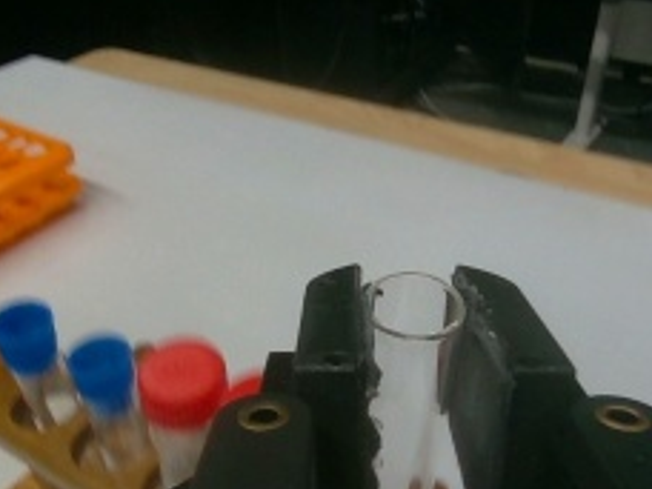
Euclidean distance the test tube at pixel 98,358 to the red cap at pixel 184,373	3.3 centimeters
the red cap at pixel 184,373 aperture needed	1.9 centimeters
